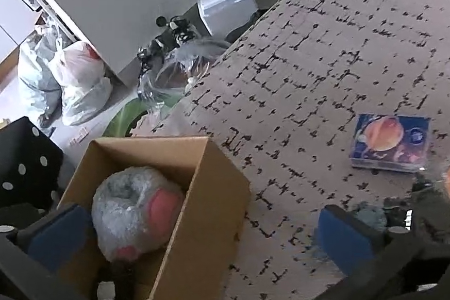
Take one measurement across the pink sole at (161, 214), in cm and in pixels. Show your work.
Real size ≈ 4.8 cm
Endpoints: (154, 238), (169, 191)
Apparent size = √((169 - 154)² + (238 - 191)²) = 49 px
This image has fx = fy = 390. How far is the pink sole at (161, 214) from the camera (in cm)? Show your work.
Depth = focal length × real size / apparent size = 390 × 4.8 / 49 = 38.2 cm
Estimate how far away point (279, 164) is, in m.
0.382
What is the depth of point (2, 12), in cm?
214.3
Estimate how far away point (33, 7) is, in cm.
147.5
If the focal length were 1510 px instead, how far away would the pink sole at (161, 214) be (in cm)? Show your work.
Depth = focal length × real size / apparent size = 1510 × 4.8 / 49 = 147.9 cm
